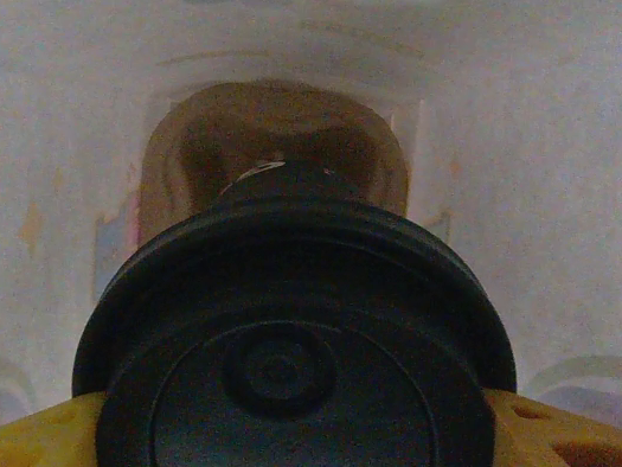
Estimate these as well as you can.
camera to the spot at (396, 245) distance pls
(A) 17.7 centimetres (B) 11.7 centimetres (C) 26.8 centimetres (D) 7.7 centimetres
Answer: D
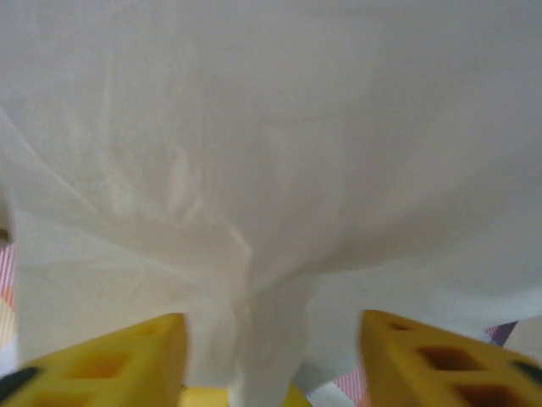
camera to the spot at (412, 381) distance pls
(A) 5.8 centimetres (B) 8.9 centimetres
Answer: A
